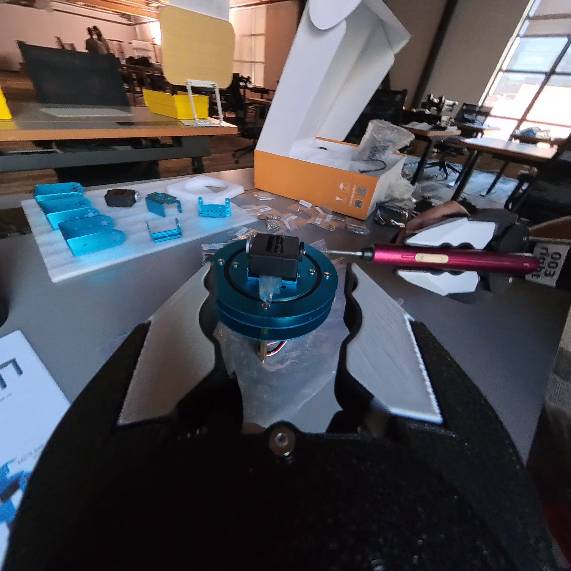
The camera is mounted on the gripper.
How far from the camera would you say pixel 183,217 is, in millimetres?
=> About 433mm
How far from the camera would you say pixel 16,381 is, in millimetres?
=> About 197mm
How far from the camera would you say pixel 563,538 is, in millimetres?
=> About 283mm
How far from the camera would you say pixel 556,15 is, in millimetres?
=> About 3737mm
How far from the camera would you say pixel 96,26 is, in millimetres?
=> About 4648mm
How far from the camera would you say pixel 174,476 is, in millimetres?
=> About 46mm
